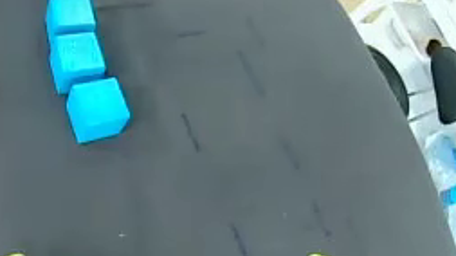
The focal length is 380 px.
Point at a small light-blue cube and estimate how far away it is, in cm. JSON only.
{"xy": [100, 112], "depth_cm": 23.2}
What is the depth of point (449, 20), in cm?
114.3
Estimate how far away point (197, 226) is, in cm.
25.8
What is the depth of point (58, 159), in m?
0.239
